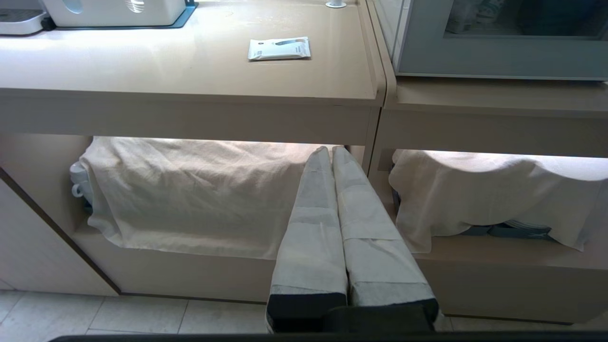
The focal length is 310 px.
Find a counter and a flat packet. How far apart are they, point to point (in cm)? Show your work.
Counter: pixel (190, 71), depth ≈ 56.1 cm
Flat packet: pixel (279, 48), depth ≈ 62.2 cm
Gap across the image ≈ 17.0 cm
Depth gap = 62.2 - 56.1 = 6.1 cm
Total distance = √(gap across the image² + depth gap²) = √(17.0² + 6.1²) = 18.1 cm
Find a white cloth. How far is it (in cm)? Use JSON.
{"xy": [190, 194], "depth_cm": 84.4}
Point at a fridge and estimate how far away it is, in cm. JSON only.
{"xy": [494, 57], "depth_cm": 49.4}
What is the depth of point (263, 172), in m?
0.80
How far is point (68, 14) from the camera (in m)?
0.70
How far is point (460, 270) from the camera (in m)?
0.87
